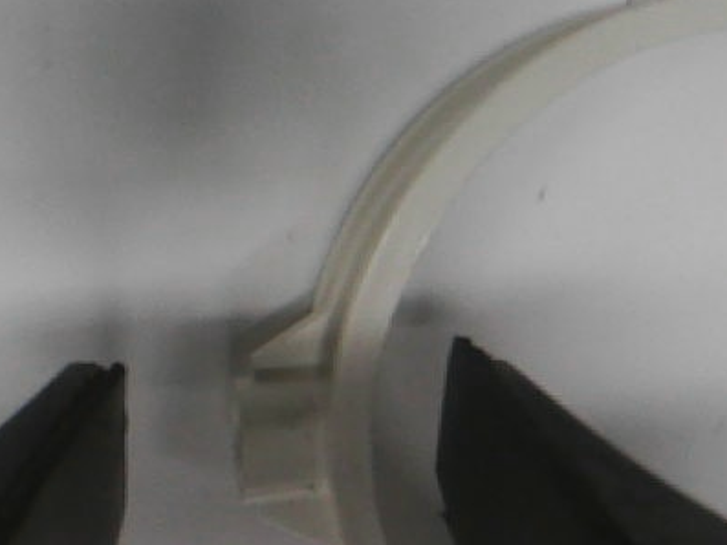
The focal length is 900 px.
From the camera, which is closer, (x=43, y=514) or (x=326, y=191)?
(x=43, y=514)

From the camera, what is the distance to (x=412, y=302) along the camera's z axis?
14.4cm

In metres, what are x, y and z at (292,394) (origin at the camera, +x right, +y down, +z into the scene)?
(-0.010, 0.017, 0.127)

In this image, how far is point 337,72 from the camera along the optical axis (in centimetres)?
13.5

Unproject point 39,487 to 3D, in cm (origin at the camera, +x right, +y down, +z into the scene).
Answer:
(-3.1, 2.1, 8.7)

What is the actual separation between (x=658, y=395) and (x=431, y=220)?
6.0 centimetres

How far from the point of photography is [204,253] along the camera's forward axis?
0.134 meters

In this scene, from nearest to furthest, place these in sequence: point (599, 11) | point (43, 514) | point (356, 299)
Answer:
point (43, 514), point (356, 299), point (599, 11)

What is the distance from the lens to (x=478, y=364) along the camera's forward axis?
0.398 feet

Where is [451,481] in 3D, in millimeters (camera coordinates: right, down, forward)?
(12, 29, 128)

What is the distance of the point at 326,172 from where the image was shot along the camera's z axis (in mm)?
137

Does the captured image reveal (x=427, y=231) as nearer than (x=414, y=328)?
Yes

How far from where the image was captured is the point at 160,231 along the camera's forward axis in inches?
5.20

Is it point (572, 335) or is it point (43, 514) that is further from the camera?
point (572, 335)

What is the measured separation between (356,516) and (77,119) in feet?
0.226

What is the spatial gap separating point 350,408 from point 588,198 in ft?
0.178

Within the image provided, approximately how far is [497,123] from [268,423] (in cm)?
5.2

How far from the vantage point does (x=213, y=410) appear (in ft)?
0.456

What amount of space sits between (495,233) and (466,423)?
0.117 ft

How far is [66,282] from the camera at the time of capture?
5.11 inches

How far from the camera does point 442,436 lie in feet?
0.435

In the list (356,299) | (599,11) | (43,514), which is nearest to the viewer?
(43,514)
